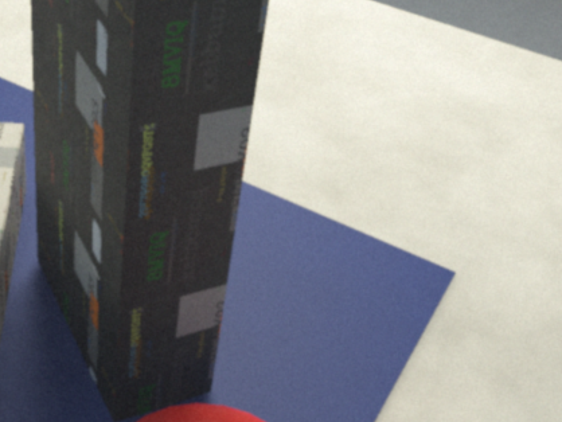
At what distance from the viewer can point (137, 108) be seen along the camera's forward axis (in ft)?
0.831

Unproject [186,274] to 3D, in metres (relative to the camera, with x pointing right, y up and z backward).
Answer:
(-0.031, -0.021, -0.307)

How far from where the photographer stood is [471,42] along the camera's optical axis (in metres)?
0.606

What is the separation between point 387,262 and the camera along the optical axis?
429 mm

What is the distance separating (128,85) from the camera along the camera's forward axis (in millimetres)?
249

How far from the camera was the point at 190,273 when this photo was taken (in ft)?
1.008

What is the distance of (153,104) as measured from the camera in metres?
0.255

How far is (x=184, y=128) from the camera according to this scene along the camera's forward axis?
26.6cm

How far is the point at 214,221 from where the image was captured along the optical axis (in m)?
0.297

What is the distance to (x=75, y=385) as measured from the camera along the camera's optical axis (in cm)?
35.0

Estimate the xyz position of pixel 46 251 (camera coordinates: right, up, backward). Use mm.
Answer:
(-95, -17, -378)
